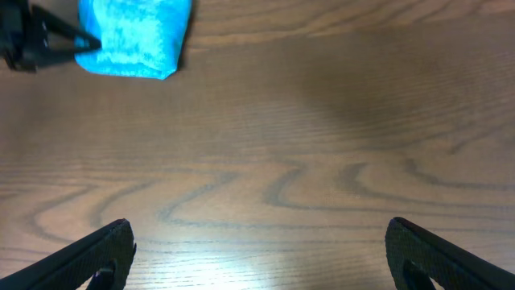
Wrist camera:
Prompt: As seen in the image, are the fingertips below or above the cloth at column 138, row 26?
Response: In the image, the fingertips are below the cloth at column 138, row 26.

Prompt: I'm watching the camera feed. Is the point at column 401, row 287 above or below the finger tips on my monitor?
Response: The point at column 401, row 287 appears below the finger tips in the picture.

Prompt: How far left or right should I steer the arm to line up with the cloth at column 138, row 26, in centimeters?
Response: Close to 15.7 centimeters left.

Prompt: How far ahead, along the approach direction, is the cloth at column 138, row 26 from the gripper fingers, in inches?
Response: Estimated 12.0 inches.

